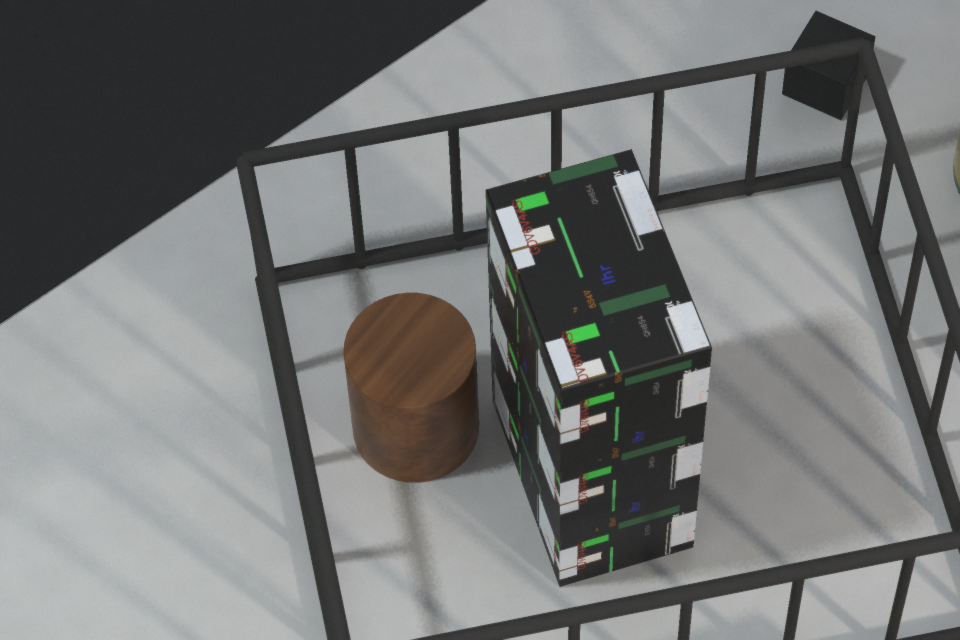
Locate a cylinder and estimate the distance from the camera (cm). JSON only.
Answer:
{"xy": [412, 386], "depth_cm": 133.5}

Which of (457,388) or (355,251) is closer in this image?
(457,388)

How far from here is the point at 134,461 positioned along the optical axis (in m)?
1.40

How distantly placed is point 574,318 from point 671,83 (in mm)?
185

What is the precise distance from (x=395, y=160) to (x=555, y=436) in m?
0.27

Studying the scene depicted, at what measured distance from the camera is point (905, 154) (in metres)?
1.34

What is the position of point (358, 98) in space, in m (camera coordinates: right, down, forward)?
(-0.059, -0.107, 1.496)

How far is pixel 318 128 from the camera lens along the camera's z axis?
148.8 cm

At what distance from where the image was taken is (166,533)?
1.38 m

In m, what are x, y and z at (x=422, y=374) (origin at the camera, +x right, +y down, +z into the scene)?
(-0.025, 0.024, 1.338)

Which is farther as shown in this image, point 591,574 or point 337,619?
point 591,574

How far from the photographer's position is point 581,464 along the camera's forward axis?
1.27 m

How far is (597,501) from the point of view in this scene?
1.30 m

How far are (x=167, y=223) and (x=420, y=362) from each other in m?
0.18

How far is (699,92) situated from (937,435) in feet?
0.71

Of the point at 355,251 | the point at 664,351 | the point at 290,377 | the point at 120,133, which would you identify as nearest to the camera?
the point at 664,351

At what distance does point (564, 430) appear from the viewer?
4.056 ft

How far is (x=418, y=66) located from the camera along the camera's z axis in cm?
150.5
